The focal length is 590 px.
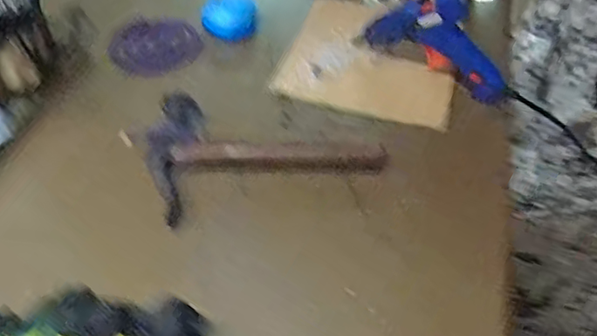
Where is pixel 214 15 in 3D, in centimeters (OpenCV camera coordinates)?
(-8.6, -15.6, 59.5)

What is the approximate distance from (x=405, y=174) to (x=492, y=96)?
0.383 ft

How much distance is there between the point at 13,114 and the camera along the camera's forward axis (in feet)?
1.61

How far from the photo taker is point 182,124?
1.566 feet

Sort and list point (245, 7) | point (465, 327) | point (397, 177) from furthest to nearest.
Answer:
1. point (245, 7)
2. point (397, 177)
3. point (465, 327)

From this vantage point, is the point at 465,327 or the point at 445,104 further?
the point at 445,104

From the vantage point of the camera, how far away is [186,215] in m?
0.44

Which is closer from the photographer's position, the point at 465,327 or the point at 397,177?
the point at 465,327

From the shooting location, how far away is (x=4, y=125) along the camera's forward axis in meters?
0.48

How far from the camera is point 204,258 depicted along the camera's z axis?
42.5cm

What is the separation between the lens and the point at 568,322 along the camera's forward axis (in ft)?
2.51

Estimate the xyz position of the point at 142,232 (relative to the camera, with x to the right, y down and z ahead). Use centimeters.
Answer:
(-11.4, 4.7, 43.3)

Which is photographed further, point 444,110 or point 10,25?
point 444,110

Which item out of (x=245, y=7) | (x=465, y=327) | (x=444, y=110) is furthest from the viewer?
(x=245, y=7)

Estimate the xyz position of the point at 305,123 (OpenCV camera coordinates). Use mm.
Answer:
(6, -39, 512)

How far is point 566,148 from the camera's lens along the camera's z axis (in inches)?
22.04

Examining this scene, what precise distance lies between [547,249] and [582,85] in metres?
0.23

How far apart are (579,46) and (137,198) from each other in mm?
383

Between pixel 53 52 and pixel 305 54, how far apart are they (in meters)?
0.23

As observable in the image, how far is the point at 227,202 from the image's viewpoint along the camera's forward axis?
448 millimetres

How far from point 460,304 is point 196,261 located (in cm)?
19.2

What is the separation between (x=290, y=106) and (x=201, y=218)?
0.14 metres

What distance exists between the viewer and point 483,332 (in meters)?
0.42
